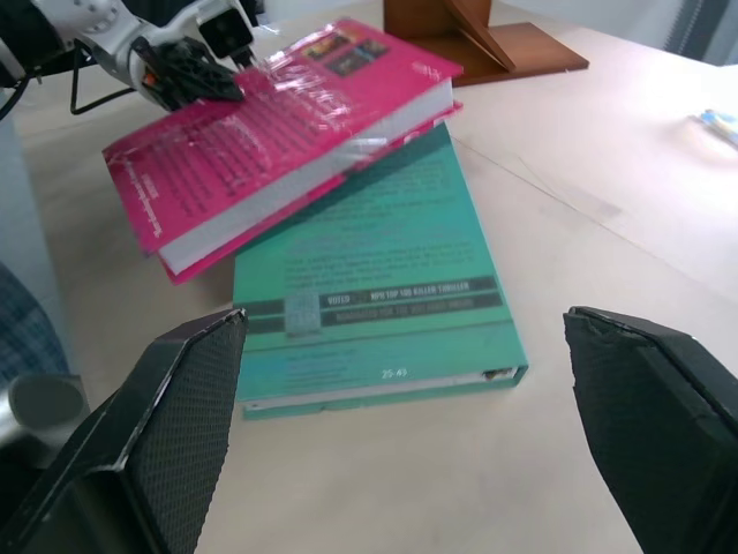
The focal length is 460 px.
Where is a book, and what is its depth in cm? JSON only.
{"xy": [205, 178], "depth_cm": 30.7}
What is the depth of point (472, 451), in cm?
22.6
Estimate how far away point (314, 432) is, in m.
0.240
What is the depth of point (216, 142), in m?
0.332
